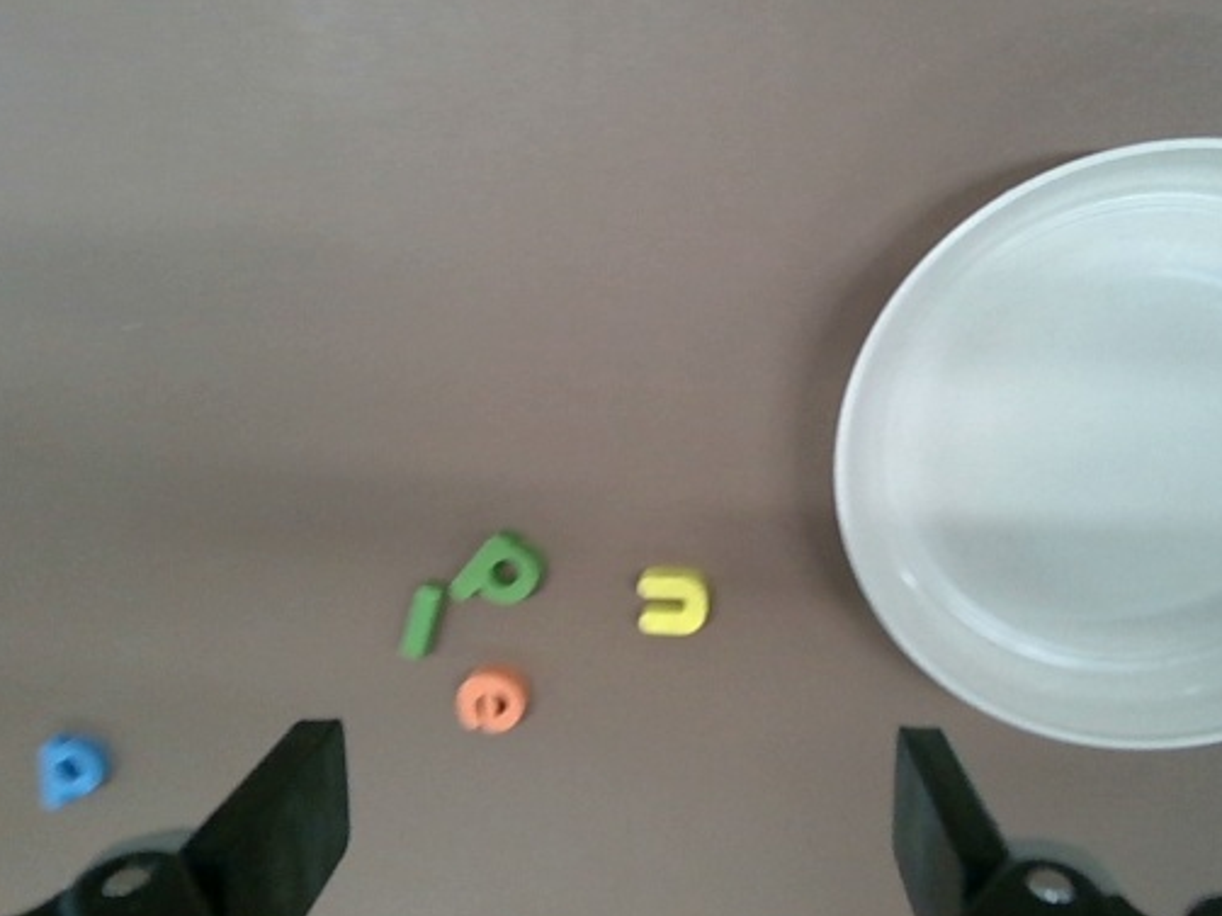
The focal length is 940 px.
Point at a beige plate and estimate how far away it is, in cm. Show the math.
Location: (1157, 440)
Edges: (1147, 144), (1147, 749)
Size in the image = 749 - 144 = 605 px
True size ≈ 19.7 cm
Depth = focal length × true size / size in the image = 940 × 19.7 / 605 = 30.6 cm
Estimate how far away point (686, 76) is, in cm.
29.9
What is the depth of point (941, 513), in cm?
32.2
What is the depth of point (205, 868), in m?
0.113
